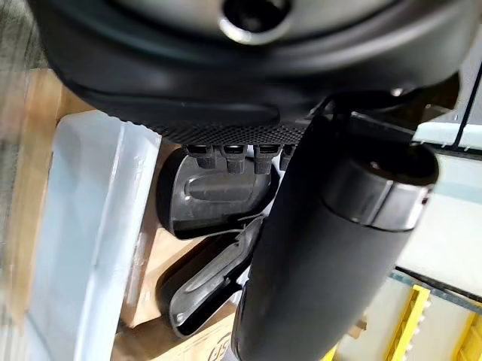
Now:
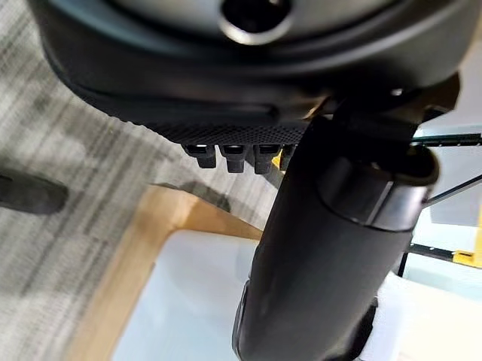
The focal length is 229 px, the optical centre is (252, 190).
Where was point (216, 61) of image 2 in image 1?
on the gripper
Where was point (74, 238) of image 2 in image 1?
out of view
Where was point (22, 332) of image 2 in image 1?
out of view
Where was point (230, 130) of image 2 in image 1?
on the gripper
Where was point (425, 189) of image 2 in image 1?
on the gripper
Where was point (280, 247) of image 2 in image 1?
on the gripper
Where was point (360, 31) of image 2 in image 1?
on the gripper
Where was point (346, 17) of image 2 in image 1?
on the gripper
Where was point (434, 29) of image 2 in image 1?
on the gripper
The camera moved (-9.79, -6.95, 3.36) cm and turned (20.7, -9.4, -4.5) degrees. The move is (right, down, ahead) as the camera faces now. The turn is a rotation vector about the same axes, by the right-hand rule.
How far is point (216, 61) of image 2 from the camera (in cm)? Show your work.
Same point in image 1: it moves with the camera, so can't triangulate
Estimated depth ~ 4.8 cm
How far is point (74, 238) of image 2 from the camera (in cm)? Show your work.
Same point in image 1: out of view, so can't triangulate
Estimated depth ~ 45.1 cm
